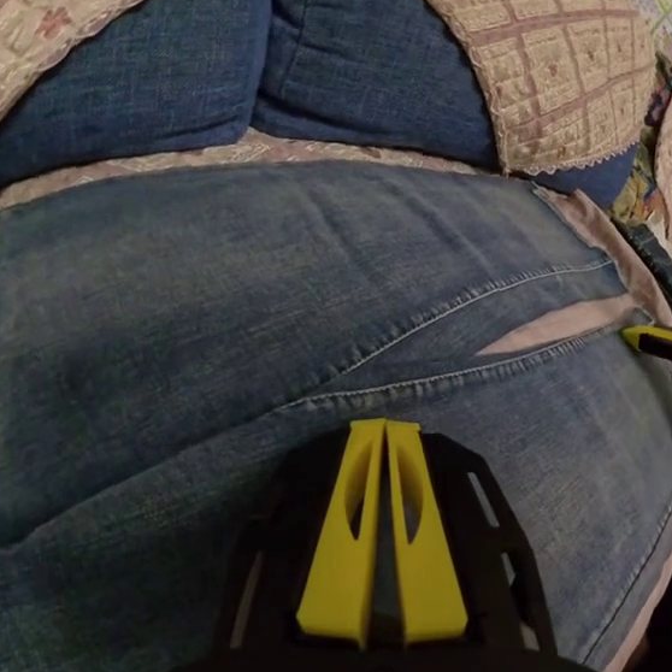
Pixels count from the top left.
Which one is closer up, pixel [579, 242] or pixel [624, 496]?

pixel [624, 496]

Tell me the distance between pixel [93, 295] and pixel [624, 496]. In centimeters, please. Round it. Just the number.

53

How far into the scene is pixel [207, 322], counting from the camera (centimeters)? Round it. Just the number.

24

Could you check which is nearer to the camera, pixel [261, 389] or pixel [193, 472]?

pixel [193, 472]

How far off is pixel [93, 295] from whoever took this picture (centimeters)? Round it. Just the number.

23

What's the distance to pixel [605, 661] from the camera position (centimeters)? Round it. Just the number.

14

